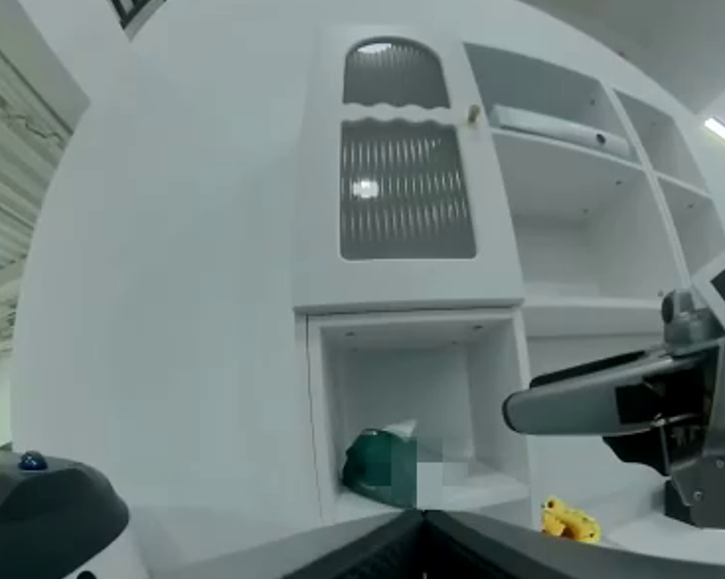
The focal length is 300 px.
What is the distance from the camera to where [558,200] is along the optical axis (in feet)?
2.082

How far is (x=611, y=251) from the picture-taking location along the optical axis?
59.3cm

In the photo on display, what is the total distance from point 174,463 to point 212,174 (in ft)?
2.354

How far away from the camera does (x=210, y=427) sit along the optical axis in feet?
1.906

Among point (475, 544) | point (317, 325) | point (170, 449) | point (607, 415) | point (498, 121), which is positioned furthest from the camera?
point (170, 449)

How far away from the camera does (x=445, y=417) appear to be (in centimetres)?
53.5

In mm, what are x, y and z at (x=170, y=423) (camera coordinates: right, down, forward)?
(-445, 274, 589)

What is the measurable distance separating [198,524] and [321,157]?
760 millimetres

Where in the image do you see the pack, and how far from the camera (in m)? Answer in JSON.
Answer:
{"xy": [380, 465], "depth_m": 0.325}

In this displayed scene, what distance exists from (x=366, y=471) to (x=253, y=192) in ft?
2.285

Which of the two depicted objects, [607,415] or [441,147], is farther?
[441,147]

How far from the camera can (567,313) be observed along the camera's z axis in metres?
0.400

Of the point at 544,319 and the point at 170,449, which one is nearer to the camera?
the point at 544,319

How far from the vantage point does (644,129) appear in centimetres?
66.8

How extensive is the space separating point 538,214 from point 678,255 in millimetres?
349

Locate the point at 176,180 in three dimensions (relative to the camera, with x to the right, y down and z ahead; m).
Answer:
(-0.517, -0.318, 0.808)

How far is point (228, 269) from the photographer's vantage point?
0.699 metres

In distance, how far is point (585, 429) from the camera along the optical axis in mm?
117
